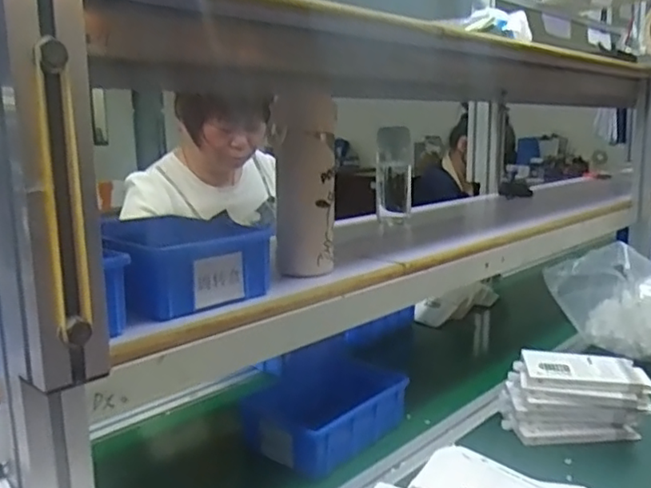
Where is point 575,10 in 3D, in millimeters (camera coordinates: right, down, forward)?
(774, -725, 1885)

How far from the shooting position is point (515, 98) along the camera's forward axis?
54.99 inches

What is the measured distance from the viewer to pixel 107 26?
1.360 feet

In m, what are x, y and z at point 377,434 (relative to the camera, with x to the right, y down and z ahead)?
(0.065, 0.237, 0.757)

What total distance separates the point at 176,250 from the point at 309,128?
0.20 meters

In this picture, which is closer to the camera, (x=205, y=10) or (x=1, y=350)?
(x=1, y=350)

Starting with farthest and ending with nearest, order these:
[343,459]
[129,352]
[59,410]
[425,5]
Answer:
[425,5], [343,459], [129,352], [59,410]

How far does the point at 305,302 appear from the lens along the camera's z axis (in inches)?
23.68

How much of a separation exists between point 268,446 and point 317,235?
0.825 feet

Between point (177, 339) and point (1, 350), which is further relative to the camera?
point (177, 339)

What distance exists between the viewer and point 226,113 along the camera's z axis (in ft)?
3.68

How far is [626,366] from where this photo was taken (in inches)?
30.13

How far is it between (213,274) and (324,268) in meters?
0.15

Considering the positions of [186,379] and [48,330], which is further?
[186,379]

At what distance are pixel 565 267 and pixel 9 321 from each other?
851 millimetres

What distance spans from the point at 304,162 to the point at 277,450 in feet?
1.07

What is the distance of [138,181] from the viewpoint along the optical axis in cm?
117.1

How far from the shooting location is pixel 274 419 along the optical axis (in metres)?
0.73

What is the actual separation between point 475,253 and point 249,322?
1.240 feet

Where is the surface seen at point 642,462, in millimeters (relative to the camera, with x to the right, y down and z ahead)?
(529, 364, 1015)

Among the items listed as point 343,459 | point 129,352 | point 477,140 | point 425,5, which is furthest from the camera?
point 425,5

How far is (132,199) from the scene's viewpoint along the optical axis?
1.16 metres

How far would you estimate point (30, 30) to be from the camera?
0.31 m
